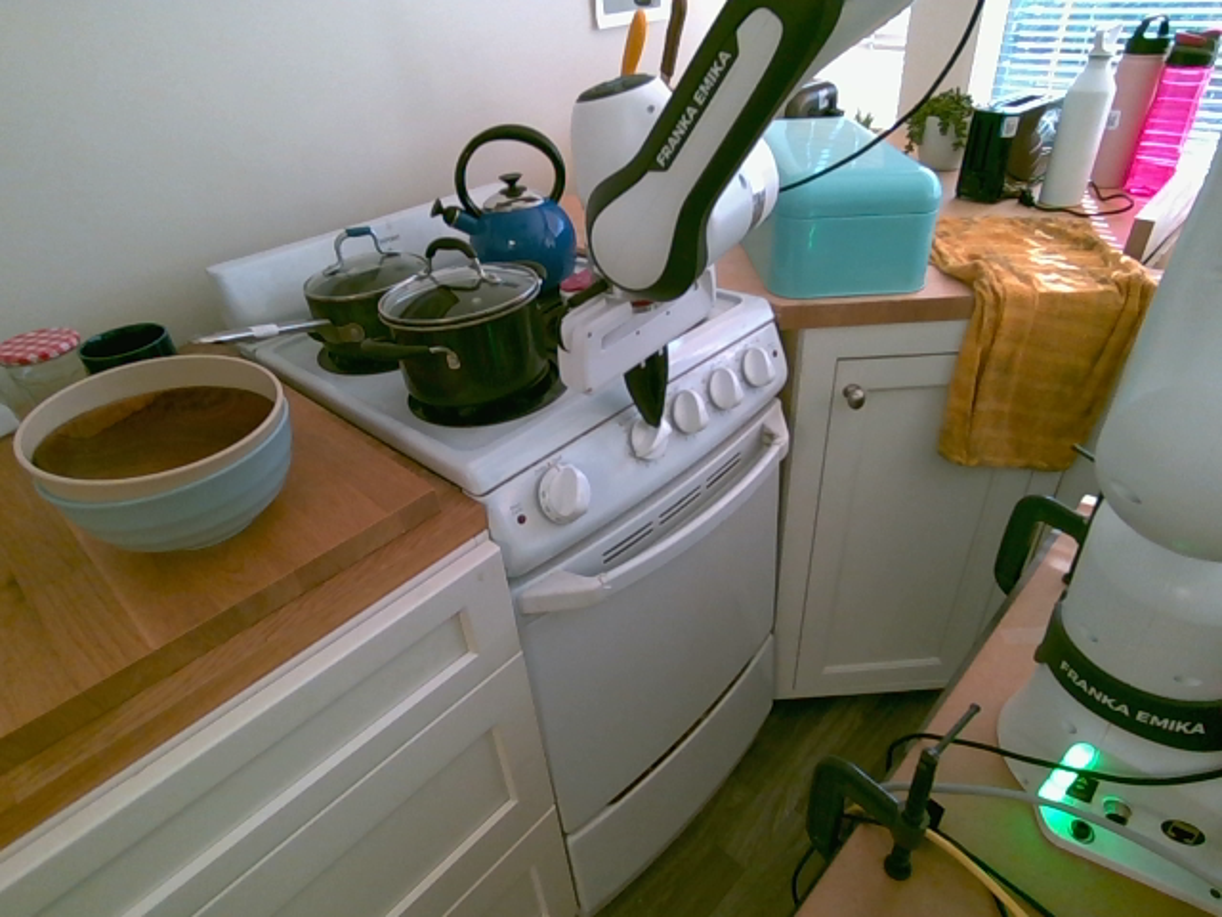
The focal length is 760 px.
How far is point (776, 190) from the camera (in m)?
0.612
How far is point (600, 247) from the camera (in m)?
0.557
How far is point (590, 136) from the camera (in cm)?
61.3
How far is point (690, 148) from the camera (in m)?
0.487
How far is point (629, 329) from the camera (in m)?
0.730
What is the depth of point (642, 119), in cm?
60.0
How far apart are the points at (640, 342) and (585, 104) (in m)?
0.226
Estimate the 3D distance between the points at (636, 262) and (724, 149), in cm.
10.1
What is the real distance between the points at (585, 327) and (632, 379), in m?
0.123
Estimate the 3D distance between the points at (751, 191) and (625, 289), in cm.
12.5
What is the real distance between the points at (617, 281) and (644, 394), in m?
0.241
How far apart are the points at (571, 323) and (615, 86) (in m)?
0.198
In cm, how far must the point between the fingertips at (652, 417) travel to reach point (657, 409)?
1.9
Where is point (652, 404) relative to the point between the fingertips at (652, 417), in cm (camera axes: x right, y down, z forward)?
-0.2, -1.3, -2.8
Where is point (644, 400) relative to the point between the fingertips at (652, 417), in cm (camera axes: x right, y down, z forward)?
-1.0, -1.7, -3.3
